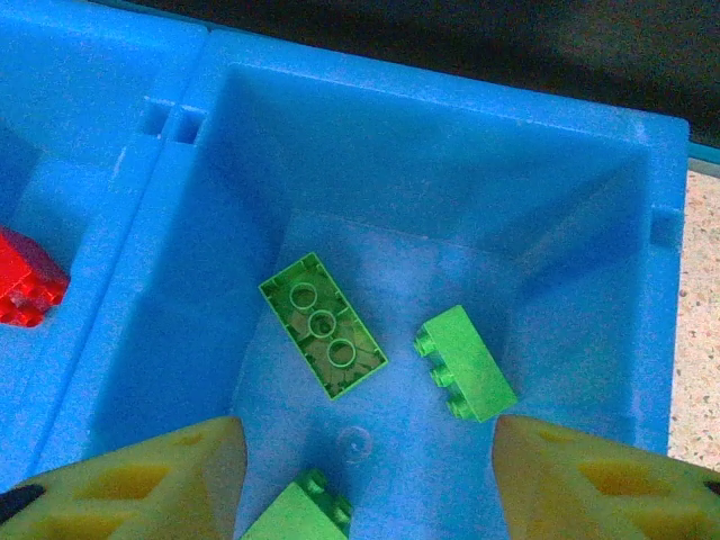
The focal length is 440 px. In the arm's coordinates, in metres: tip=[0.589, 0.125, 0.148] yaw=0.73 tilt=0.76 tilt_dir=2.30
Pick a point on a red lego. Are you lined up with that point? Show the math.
Red lego: at (34, 284)
Spot straight below the gripper: (365, 422)
Error right in the image ≈ -0.157 m
Error up in the image ≈ 0.063 m
Image right, in the arm's axes = (cos(yaw), sin(yaw)) = (cos(0.73), sin(0.73)) = (0.745, 0.667)
Image up, in the arm's axes = (-sin(yaw), cos(yaw)) = (-0.667, 0.745)
Move = error right × image right + error up × image up = -0.157 × (0.745, 0.667) + 0.063 × (-0.667, 0.745) = (-0.159, -0.058) m
New position = tip + move = (0.589, 0.125) + (-0.159, -0.058) = (0.430, 0.067) m
Distance to move = √((-0.159)² + (-0.058)²) = 0.169 m
Lined up (within 0.02 m)? 0.169 ≥ 0.02, so no
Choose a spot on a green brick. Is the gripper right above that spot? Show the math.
Green brick: at (466, 370)
Spot straight below the gripper: (365, 422)
Error right in the image ≈ 0.042 m
Error up in the image ≈ 0.021 m
Image right, in the arm's axes = (cos(yaw), sin(yaw)) = (cos(0.73), sin(0.73)) = (0.745, 0.667)
Image up, in the arm's axes = (-sin(yaw), cos(yaw)) = (-0.667, 0.745)
Move = error right × image right + error up × image up = 0.042 × (0.745, 0.667) + 0.021 × (-0.667, 0.745) = (0.017, 0.044) m
New position = tip + move = (0.589, 0.125) + (0.017, 0.044) = (0.606, 0.169) m
Distance to move = √(0.017² + 0.044²) = 0.047 m
Lined up (within 0.02 m)? 0.047 ≥ 0.02, so no
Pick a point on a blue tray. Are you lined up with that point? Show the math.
Blue tray: at (441, 191)
Spot straight below the gripper: (365, 422)
Error right in the image ≈ 0.032 m
Error up in the image ≈ 0.092 m
Image right, in the arm's axes = (cos(yaw), sin(yaw)) = (cos(0.73), sin(0.73)) = (0.745, 0.667)
Image up, in the arm's axes = (-sin(yaw), cos(yaw)) = (-0.667, 0.745)
Move = error right × image right + error up × image up = 0.032 × (0.745, 0.667) + 0.092 × (-0.667, 0.745) = (-0.038, 0.090) m
New position = tip + move = (0.589, 0.125) + (-0.038, 0.090) = (0.551, 0.215) m
Distance to move = √((-0.038)² + 0.090²) = 0.098 m
Lined up (within 0.02 m)? 0.098 ≥ 0.02, so no
